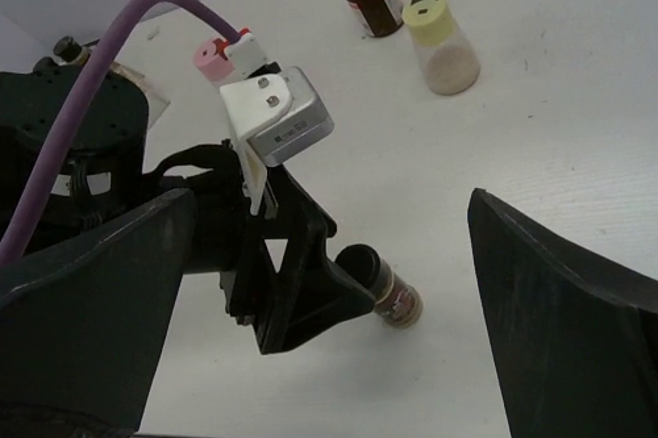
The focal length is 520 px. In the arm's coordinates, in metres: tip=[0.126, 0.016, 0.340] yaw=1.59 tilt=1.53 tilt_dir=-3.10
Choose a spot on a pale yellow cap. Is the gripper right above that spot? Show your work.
Pale yellow cap: pixel (428, 20)
Going straight down, the gripper lands at: (531, 402)
Offset right in the picture ≈ -0.015 m
Offset up in the picture ≈ 0.323 m
Picture right, in the arm's axes = (cos(yaw), sin(yaw)) = (cos(1.59), sin(1.59)) = (-0.019, 1.000)
Picture up, in the arm's axes = (-sin(yaw), cos(yaw)) = (-1.000, -0.019)
Move = offset right · picture right + offset up · picture up = -0.015 · (-0.019, 1.000) + 0.323 · (-1.000, -0.019) = (-0.323, -0.021) m
Goal = tip + move = (0.126, 0.016) + (-0.323, -0.021) = (-0.197, -0.005) m
Length of the move = √((-0.323)² + (-0.021)²) = 0.324 m
Lined up (within 0.02 m)? 0.324 ≥ 0.02, so no
